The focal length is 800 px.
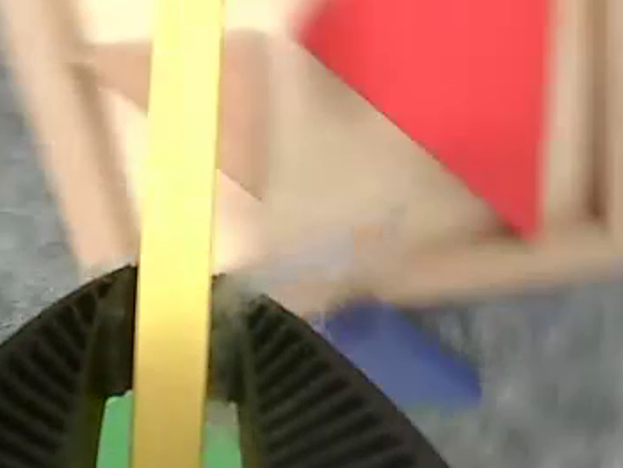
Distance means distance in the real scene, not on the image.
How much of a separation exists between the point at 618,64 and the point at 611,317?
0.068 metres

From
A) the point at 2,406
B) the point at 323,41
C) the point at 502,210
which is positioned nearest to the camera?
the point at 2,406

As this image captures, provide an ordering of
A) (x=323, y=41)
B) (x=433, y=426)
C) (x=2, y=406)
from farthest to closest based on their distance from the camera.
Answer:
(x=433, y=426)
(x=323, y=41)
(x=2, y=406)

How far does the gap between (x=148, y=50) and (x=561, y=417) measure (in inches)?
5.50

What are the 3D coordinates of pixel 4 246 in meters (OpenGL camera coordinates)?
(-0.071, -0.003, -0.180)

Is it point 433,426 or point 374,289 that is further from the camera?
point 433,426

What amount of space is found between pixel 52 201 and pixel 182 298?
0.077 meters

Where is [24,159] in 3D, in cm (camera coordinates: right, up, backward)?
(-6.3, 1.6, -17.1)

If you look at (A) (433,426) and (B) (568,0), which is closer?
(B) (568,0)

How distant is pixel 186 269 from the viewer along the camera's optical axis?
0.113 meters

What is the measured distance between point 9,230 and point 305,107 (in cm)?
7.3

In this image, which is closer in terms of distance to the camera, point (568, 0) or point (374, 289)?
point (568, 0)

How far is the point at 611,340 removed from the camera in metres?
0.208

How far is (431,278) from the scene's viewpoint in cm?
18.3

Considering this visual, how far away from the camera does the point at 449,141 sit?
174 millimetres

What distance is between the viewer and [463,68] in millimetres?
167

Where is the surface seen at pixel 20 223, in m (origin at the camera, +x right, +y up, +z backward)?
(-0.066, 0.002, -0.178)

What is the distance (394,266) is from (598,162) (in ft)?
0.158

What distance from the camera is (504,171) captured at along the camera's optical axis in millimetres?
179

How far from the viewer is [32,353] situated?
0.105 meters

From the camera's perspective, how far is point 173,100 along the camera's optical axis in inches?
4.42

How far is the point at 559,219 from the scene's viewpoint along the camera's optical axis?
183 millimetres

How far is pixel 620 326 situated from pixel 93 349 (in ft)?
0.466
